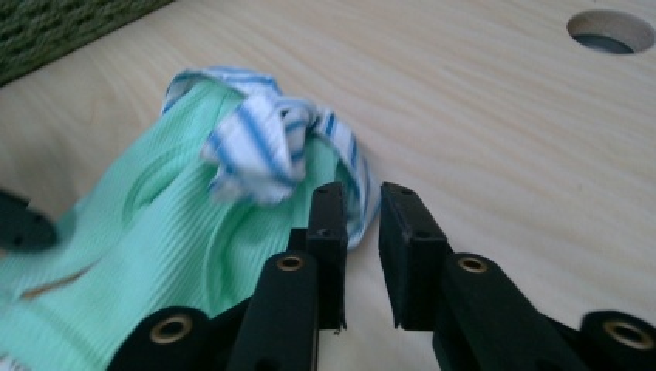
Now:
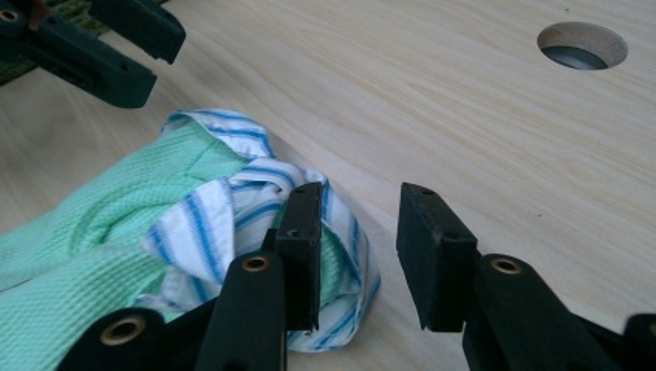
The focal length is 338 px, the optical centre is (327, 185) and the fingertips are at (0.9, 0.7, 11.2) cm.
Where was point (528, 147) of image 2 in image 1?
[564, 125]
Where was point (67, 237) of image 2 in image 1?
[117, 216]
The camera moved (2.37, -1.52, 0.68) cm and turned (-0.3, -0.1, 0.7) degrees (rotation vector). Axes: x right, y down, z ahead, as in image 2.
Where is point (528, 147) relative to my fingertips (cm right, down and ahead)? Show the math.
Match in image 1: (564, 125)
Lens distortion: small
Without the rotation = (564, 125) rotated by (0.3, 0.1, -0.7) degrees = (564, 120)
Disparity in x = 564 - 528 = 36 px
Pixels from centre = 564 - 327 = 237 px
Depth = (focal length · move right - pixels from centre · move ahead) / disparity = (338 · 2.37 - 237 · 0.68) / 36 = (801.06 - 161.16) / 36 = 639.9 / 36 = 17.8 cm
Right of the camera = (x - centre x) · depth / focal length = (528 - 327) · 17.8 / 338 = 10.6 cm
Down from the camera = (y - centre y) · depth / focal length = (147 - 185) · 17.8 / 338 = -2.0 cm
From the fingertips = (right, down, depth) - fingertips = (10.6, -2.0, 17.8) - (0.9, 0.7, 11.2) = (9.7, -2.7, 6.6) cm
Between the fingers? no
